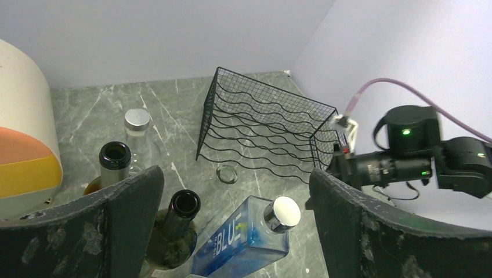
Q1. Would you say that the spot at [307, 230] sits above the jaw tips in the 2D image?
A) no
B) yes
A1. A

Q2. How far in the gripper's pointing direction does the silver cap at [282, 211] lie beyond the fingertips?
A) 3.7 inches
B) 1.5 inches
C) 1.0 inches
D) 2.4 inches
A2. C

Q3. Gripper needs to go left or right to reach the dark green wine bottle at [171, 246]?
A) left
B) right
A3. A

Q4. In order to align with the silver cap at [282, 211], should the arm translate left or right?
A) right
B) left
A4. A

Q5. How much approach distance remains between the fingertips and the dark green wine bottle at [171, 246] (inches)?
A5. 0.4 inches

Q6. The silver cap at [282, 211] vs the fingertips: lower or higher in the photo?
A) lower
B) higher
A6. A

